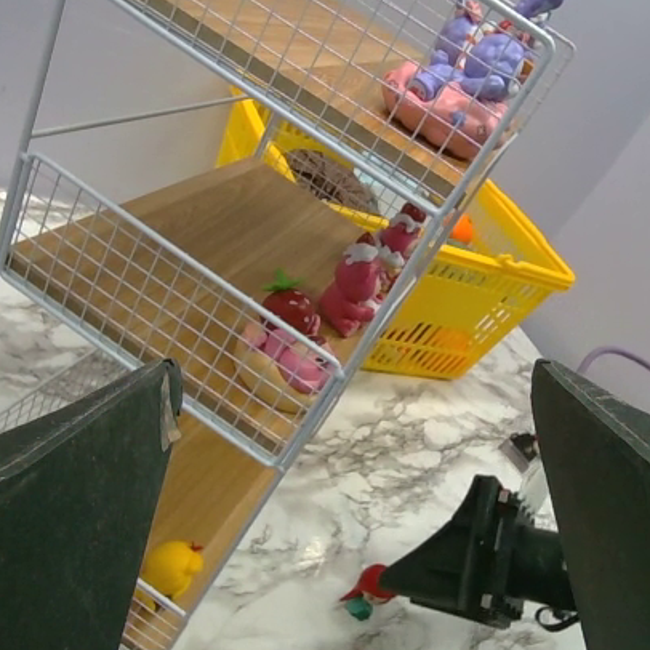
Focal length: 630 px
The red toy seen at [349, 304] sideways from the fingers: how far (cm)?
left by 1.5 cm
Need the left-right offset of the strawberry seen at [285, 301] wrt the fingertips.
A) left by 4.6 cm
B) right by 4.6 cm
A) left by 4.6 cm
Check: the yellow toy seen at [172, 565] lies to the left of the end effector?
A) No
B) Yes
B) Yes
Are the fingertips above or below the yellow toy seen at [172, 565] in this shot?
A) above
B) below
A) above
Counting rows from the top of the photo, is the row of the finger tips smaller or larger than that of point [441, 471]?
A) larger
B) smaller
B) smaller
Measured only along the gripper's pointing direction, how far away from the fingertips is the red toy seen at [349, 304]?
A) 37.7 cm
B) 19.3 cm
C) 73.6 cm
B) 19.3 cm
